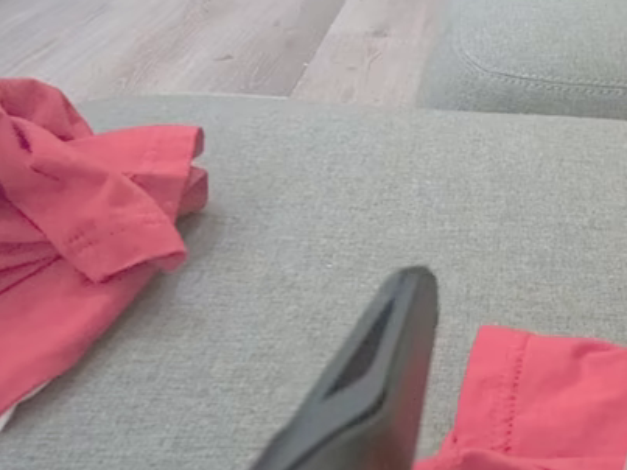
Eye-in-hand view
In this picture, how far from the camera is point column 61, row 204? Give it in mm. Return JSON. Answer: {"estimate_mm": 305}
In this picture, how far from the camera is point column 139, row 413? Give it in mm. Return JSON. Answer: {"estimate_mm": 268}
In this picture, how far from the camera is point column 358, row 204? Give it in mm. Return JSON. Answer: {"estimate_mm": 356}
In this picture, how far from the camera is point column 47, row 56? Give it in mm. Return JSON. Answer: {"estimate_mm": 1516}
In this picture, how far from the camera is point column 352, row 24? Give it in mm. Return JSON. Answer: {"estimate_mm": 1632}
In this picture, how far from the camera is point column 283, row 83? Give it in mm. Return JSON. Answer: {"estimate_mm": 1396}
